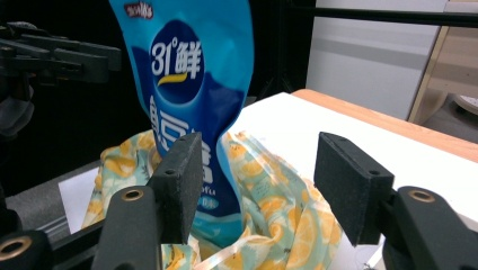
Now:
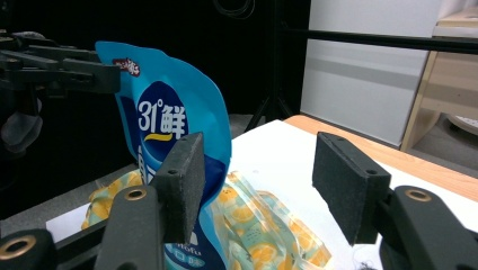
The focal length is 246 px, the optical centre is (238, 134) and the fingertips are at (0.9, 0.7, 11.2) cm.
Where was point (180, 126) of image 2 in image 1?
[196, 63]
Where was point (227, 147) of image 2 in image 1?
[246, 72]
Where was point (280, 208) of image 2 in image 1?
[288, 166]
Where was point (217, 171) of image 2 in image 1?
[232, 102]
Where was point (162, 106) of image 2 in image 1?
[177, 45]
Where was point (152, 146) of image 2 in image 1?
[166, 90]
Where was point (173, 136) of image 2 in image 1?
[187, 76]
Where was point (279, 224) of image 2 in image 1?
[288, 175]
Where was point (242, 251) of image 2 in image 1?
[252, 204]
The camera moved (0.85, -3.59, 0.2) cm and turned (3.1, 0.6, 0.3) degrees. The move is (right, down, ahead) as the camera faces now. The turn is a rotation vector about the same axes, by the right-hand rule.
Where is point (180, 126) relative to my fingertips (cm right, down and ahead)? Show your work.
In image 1: (196, 63)
Lens distortion: small
With the camera's turn undone = (196, 63) rotated by (-3.1, -0.6, -0.3) degrees = (194, 77)
Parallax in y = 77 - 126 = -49 px
Pixels from centre = 77 - 134 = -57 px
Depth = (focal length * move down - pixels from centre * move ahead) / parallax = (246 * (-3.59) - (-57) * 0.2) / (-49) = (-883.14 - (-11.4)) / (-49) = -871.74 / (-49) = 17.8 cm
Right of the camera = (x - centre x) * depth / focal length = (180 - 238) * 17.8 / 246 = -4.2 cm
Down from the camera = (y - centre y) * depth / focal length = (126 - 134) * 17.8 / 246 = -0.6 cm
Offset = (right, down, depth) - fingertips = (-4.2, -0.6, 17.8) - (0.9, 0.7, 11.2) = (-5.1, -1.3, 6.6) cm
Between the fingers? no
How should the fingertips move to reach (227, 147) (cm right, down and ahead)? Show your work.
In image 1: (246, 72)
Lens distortion: small
With the camera's turn undone = (246, 72) rotated by (-3.1, -0.6, -0.3) degrees = (243, 86)
Parallax in y = 86 - 147 = -61 px
Pixels from centre = 86 - 134 = -48 px
Depth = (focal length * move down - pixels from centre * move ahead) / parallax = (246 * (-3.59) - (-48) * 0.2) / (-61) = (-883.14 - (-9.6)) / (-61) = -873.54 / (-61) = 14.3 cm
Right of the camera = (x - centre x) * depth / focal length = (227 - 238) * 14.3 / 246 = -0.6 cm
Down from the camera = (y - centre y) * depth / focal length = (147 - 134) * 14.3 / 246 = 0.8 cm
Offset = (right, down, depth) - fingertips = (-0.6, 0.8, 14.3) - (0.9, 0.7, 11.2) = (-1.5, 0.1, 3.1) cm
Between the fingers? no
